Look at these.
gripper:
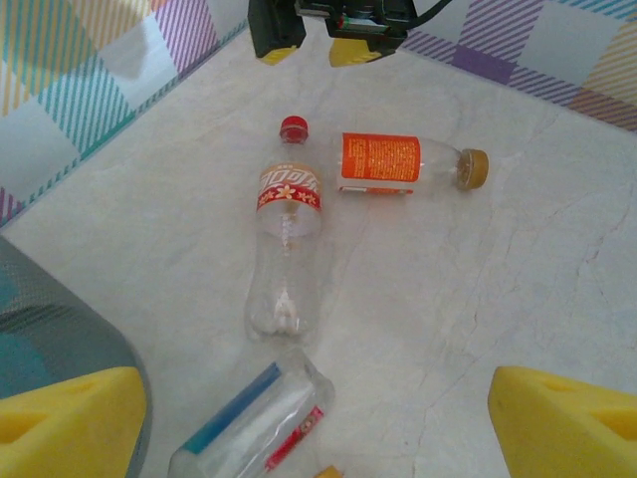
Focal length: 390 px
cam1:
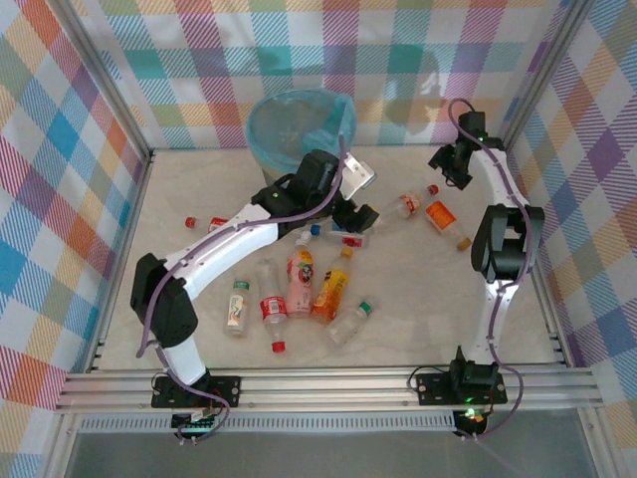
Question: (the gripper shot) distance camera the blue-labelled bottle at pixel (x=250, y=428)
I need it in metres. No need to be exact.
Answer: 0.27

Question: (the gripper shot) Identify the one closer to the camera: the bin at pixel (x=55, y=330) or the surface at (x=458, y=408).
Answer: bin at pixel (x=55, y=330)

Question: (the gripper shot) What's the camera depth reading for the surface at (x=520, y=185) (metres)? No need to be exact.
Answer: 0.42

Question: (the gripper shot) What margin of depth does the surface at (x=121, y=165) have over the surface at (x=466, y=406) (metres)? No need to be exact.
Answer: 0.14

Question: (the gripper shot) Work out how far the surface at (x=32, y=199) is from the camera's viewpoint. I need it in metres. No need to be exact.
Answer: 0.46

